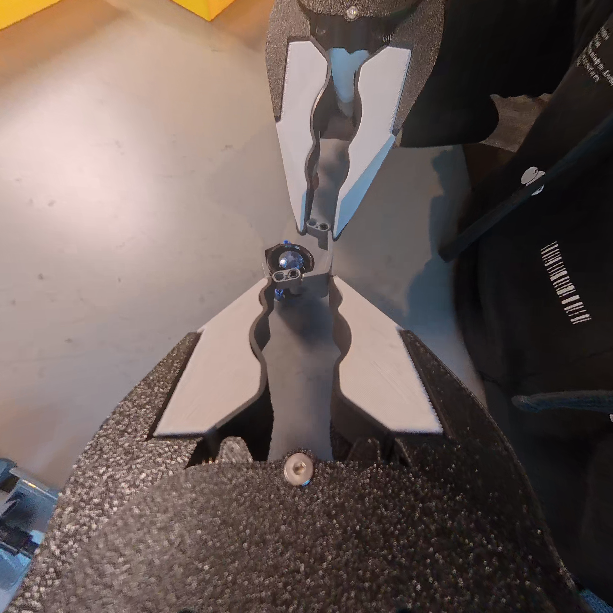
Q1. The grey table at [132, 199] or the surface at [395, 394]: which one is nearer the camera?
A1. the surface at [395, 394]

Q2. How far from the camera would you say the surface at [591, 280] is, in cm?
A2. 14.7 centimetres

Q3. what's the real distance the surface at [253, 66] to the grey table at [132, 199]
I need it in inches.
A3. 7.7 inches

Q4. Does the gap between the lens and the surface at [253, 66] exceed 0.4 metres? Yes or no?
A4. no

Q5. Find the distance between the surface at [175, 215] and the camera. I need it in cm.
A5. 19.4 centimetres

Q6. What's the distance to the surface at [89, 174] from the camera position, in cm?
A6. 19.0 centimetres

